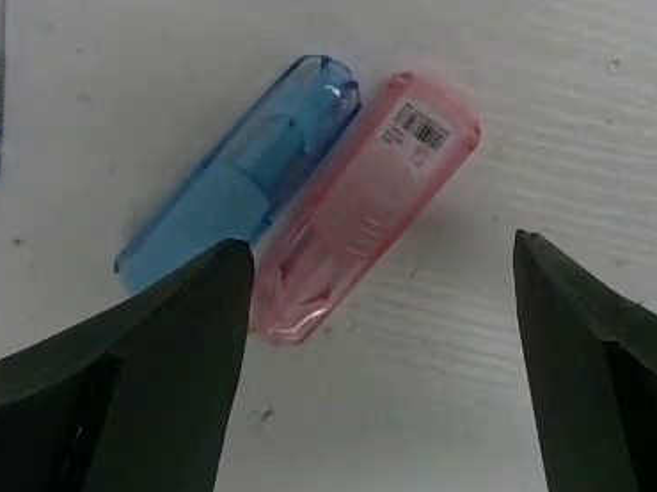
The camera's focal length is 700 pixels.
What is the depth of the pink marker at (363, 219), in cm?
18.2
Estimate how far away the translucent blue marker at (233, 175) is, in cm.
18.7
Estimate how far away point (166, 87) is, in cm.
18.7
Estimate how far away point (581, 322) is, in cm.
9.5
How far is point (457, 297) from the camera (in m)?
0.194
